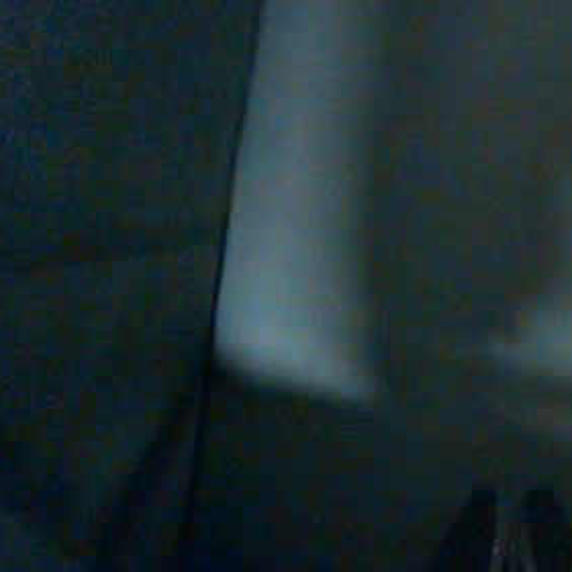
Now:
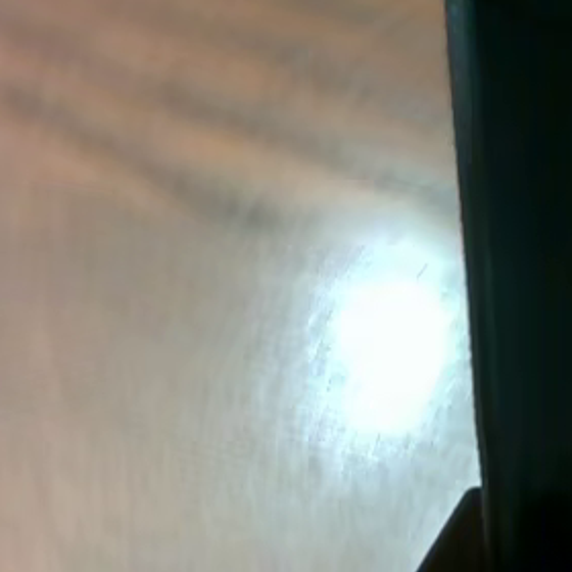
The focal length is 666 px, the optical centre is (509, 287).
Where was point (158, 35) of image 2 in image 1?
out of view
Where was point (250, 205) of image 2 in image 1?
out of view
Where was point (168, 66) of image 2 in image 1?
out of view
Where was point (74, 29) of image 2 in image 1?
out of view
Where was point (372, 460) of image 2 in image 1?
out of view
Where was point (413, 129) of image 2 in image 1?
out of view
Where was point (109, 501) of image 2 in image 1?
out of view
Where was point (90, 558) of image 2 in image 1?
out of view
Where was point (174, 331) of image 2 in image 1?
out of view
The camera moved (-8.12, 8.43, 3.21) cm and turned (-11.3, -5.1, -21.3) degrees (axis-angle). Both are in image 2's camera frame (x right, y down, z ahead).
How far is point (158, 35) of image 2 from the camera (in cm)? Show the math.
In image 1: out of view, so can't triangulate
Estimated depth ≈ 13.6 cm
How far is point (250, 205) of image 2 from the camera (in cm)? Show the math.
In image 1: out of view, so can't triangulate
Estimated depth ≈ 14.5 cm
